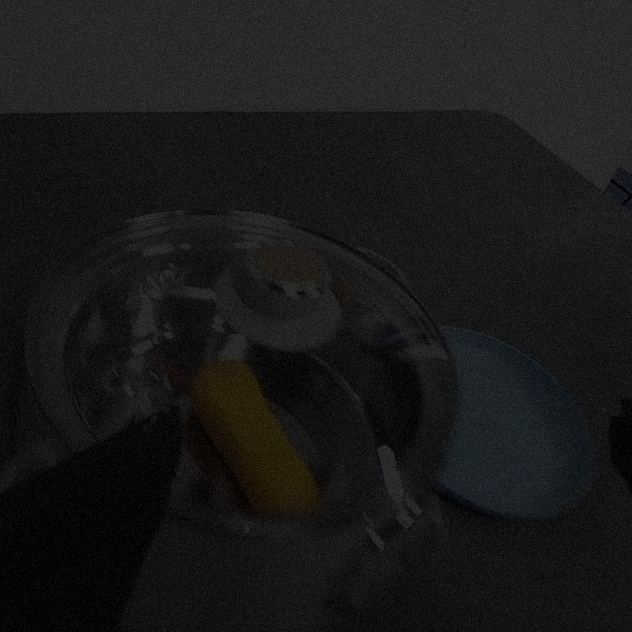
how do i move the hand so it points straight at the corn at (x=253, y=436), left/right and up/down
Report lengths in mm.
left by 86, then down by 140
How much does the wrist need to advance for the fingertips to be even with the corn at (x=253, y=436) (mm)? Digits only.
210
